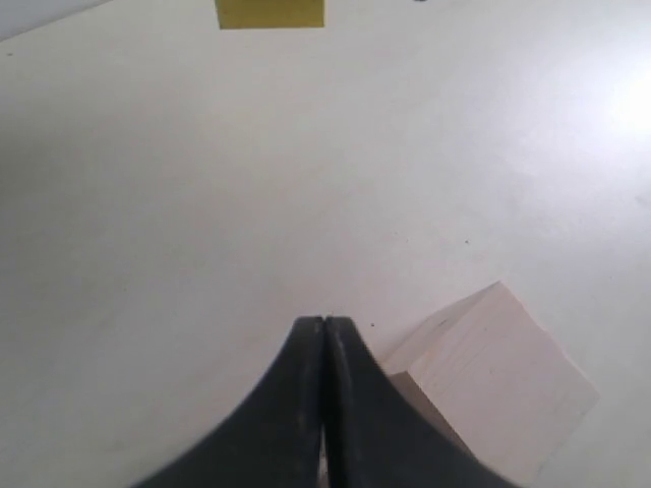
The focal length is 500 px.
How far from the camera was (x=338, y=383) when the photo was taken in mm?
88

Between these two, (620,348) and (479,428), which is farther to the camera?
(620,348)

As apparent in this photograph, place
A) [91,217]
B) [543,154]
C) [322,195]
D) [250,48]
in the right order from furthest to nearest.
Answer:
[543,154] → [250,48] → [322,195] → [91,217]

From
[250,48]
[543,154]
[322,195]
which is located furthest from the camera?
[543,154]

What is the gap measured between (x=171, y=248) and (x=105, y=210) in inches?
1.91

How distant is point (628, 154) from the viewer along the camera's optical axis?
45.9cm

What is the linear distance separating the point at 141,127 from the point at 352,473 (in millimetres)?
335

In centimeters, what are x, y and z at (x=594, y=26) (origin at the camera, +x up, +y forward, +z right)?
(19.9, 51.8, 27.7)

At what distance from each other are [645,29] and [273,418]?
62.4 centimetres

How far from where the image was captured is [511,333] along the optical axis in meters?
0.273

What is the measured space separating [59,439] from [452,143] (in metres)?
0.340

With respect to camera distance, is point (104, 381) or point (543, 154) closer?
point (104, 381)

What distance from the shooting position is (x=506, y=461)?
9.68 inches

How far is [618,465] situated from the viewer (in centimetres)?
34.3

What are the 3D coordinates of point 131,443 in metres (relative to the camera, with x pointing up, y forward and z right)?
(-0.123, 0.280, -0.106)

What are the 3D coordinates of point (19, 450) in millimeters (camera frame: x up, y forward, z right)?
(-121, 266, -160)

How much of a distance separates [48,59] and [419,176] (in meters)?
0.284

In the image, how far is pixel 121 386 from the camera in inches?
11.38

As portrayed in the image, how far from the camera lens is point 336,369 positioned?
0.092 metres

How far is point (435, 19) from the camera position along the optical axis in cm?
46.7

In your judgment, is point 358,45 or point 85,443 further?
point 358,45

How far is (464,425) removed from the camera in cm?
24.8

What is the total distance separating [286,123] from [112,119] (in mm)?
123
